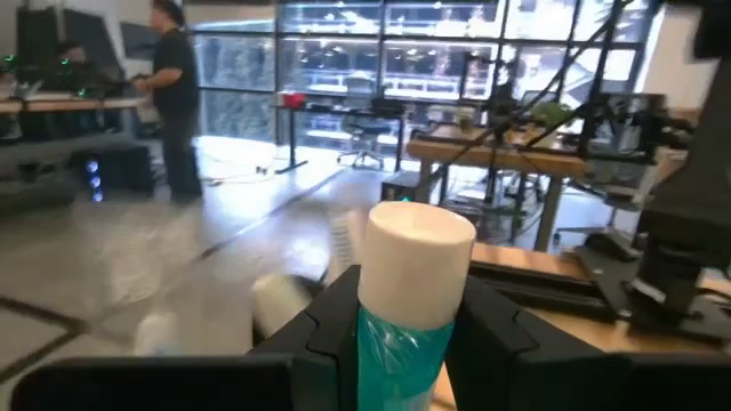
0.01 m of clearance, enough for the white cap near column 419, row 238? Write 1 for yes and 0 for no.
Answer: 0
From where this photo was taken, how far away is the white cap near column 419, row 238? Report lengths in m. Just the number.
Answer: 0.071
